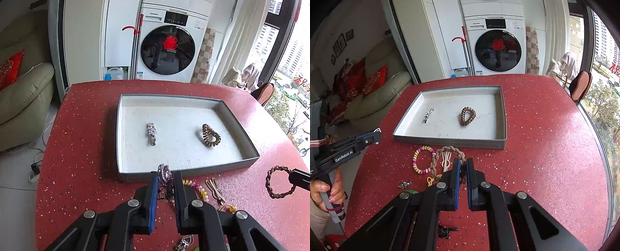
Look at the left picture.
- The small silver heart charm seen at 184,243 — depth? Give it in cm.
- Around 14.9 cm.
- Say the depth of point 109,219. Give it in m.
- Looks like 0.064 m.
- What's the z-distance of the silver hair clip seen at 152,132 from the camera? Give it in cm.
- Depth: 29.6 cm.
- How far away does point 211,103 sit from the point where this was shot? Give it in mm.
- 397 mm or so.
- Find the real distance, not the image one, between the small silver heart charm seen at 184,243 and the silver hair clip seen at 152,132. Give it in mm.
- I'd say 217 mm.
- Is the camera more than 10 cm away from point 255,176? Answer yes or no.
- Yes
